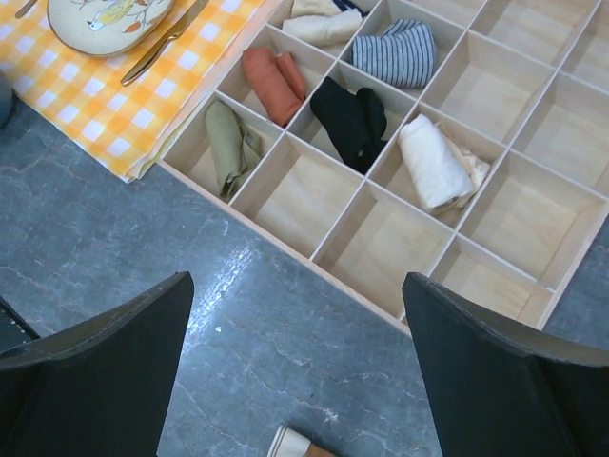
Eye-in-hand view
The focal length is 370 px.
Give me the range from the camera to the wooden divided box at x=517, y=92. Roughly is fine.
The depth of the wooden divided box at x=517, y=92 is 45 cm.
Tell me the distance from the viewpoint to the rust-brown garment at x=276, y=80. Roughly is fine.
The range from the camera to the rust-brown garment at x=276, y=80 is 45 cm.
Looking at the picture, what's the actual width of the rust-brown garment at x=276, y=80? Roughly is fine.
From the image, the width of the rust-brown garment at x=276, y=80 is estimated at 6 cm.
